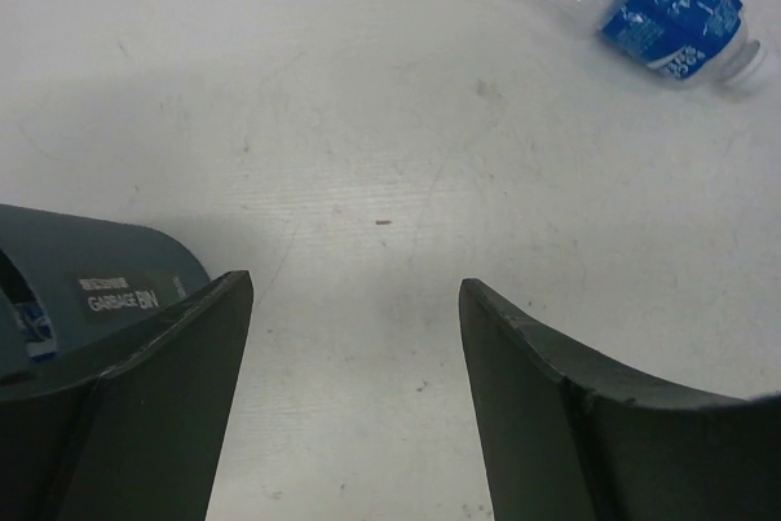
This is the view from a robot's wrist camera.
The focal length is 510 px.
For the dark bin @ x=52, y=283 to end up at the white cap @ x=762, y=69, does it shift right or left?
right
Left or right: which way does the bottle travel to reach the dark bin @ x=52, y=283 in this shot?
left
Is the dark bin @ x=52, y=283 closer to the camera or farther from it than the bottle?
closer
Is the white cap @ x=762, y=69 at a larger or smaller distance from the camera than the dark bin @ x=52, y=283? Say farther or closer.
farther
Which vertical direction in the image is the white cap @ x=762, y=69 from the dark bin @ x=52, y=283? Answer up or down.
up
